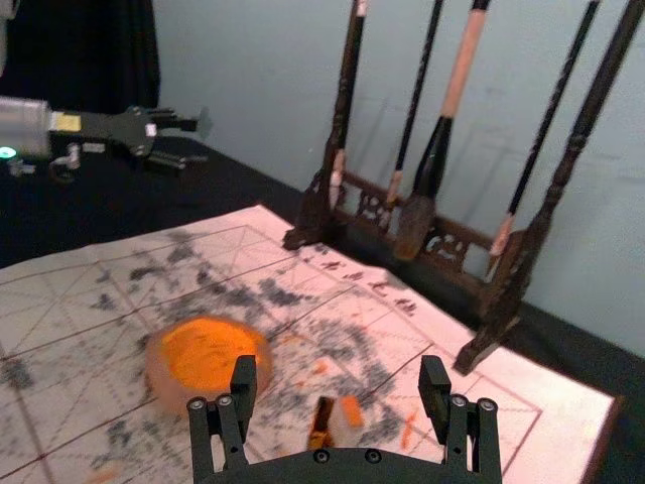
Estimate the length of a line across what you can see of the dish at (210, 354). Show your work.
Physical size ~ 9.3 cm
Edges: (147, 379), (268, 343)
Apparent size = sqrt((268 - 147)**2 + (379 - 343)**2) = 126 px
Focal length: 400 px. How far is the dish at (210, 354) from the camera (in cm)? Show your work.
Distance from the camera = focal length * physical size / apparent size = 400 * 9.3 / 126 = 29.5 cm
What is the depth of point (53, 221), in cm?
48.4
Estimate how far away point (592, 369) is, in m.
0.37
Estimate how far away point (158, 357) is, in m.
0.30
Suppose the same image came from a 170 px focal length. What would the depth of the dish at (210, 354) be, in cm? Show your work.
Distance from the camera = focal length * physical size / apparent size = 170 * 9.3 / 126 = 12.5 cm
